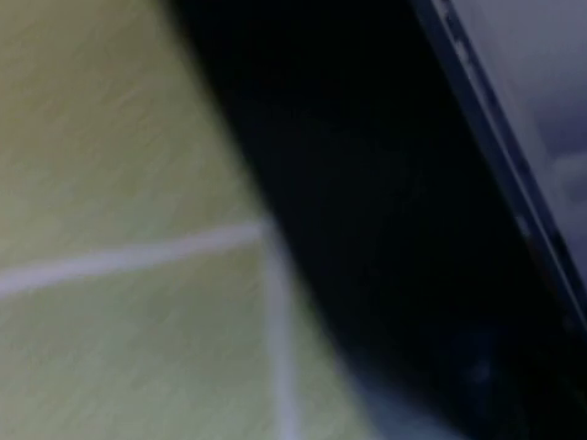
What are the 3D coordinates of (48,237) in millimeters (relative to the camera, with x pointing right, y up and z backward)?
(-45, -3, -136)

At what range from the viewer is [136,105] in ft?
0.442

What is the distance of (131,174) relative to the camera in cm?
13.7

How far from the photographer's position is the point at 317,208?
0.140m

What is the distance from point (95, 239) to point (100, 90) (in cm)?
2.8

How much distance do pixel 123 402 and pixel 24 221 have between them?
0.131 ft

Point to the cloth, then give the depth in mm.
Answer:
(52, 148), 134 mm

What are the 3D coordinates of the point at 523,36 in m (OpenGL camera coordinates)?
(0.042, 0.033, -0.138)

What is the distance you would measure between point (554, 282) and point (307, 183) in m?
0.051

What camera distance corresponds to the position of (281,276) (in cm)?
14.5

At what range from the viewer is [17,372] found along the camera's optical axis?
139 mm

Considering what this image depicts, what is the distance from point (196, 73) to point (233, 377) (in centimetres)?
6.0

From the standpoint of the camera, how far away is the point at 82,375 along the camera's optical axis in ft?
0.465

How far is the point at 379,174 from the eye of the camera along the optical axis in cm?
13.9

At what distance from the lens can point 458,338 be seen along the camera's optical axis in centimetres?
14.6
